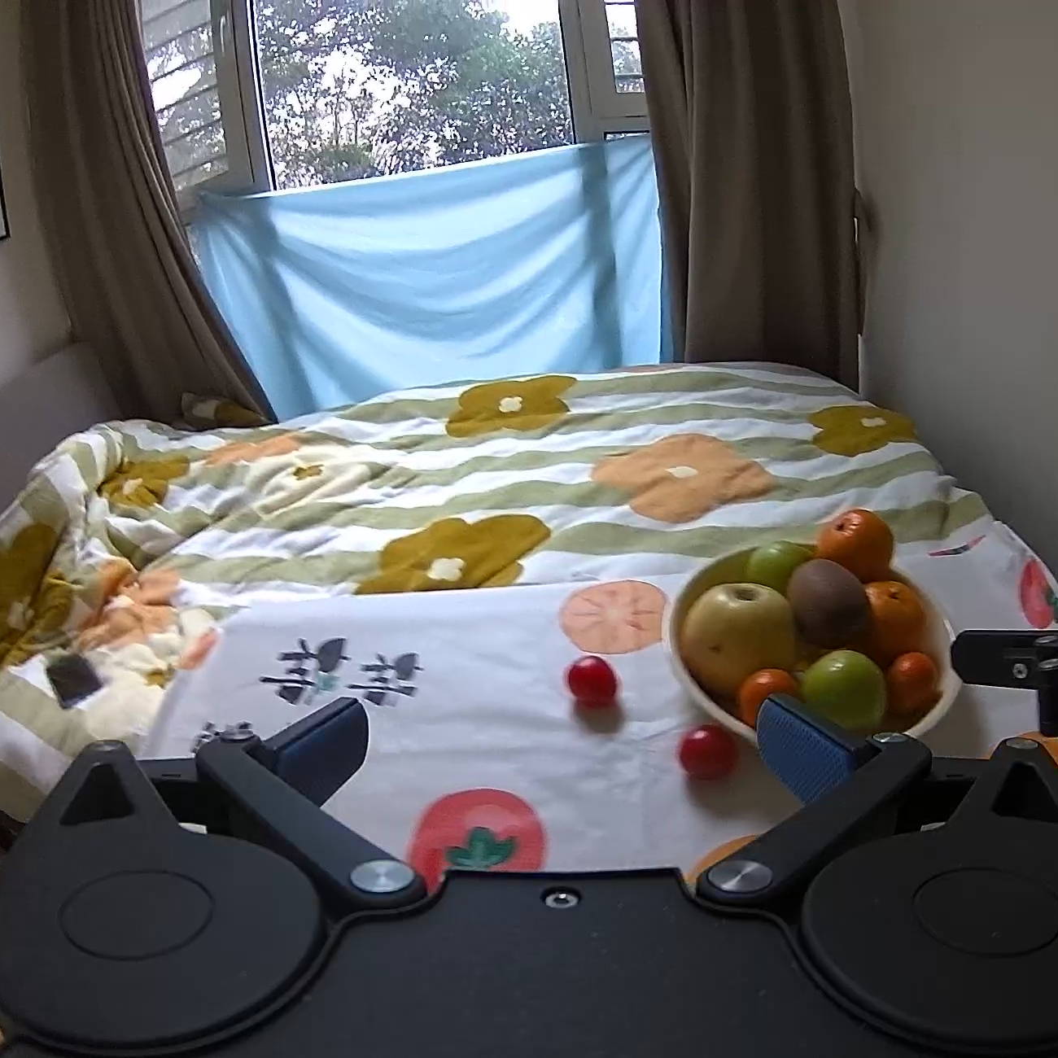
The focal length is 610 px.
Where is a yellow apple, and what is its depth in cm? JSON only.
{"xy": [741, 634], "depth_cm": 33.2}
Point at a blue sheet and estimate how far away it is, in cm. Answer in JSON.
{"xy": [448, 267], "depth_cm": 149.2}
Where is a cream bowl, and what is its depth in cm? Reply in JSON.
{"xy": [941, 705], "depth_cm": 29.7}
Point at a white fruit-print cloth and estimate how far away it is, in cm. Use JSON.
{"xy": [448, 692], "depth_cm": 40.0}
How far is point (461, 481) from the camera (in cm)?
104.3
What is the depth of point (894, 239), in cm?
109.5
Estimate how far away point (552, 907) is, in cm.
5.9
